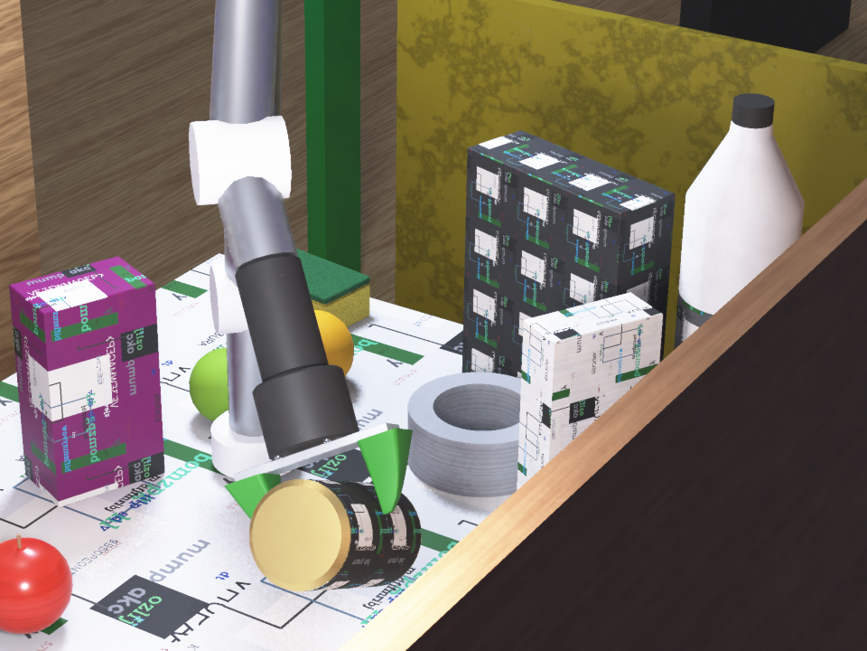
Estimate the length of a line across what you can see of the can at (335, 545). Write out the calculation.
Real size ≈ 6.4 cm
Edges: (335, 481), (335, 589)
Apparent size = 589 - 481 = 108 px
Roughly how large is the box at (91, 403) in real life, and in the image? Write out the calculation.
Real size ≈ 17.7 cm
Edges: (80, 267), (100, 494)
Apparent size = √((100 - 80)² + (494 - 267)²) = 228 px
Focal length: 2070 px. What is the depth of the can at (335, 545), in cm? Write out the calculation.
Distance = focal length · real size / apparent size = 2070 · 6.4 / 108 = 122.7 cm
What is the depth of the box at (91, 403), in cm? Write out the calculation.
Distance = focal length · real size / apparent size = 2070 · 17.7 / 228 = 160.7 cm
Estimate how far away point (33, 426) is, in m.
1.579
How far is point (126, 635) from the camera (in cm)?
143.6
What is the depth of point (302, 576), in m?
1.213
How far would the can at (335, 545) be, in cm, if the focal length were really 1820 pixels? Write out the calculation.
Distance = focal length · real size / apparent size = 1820 · 6.4 / 108 = 107.9 cm
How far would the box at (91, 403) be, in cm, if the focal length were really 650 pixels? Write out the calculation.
Distance = focal length · real size / apparent size = 650 · 17.7 / 228 = 50.5 cm
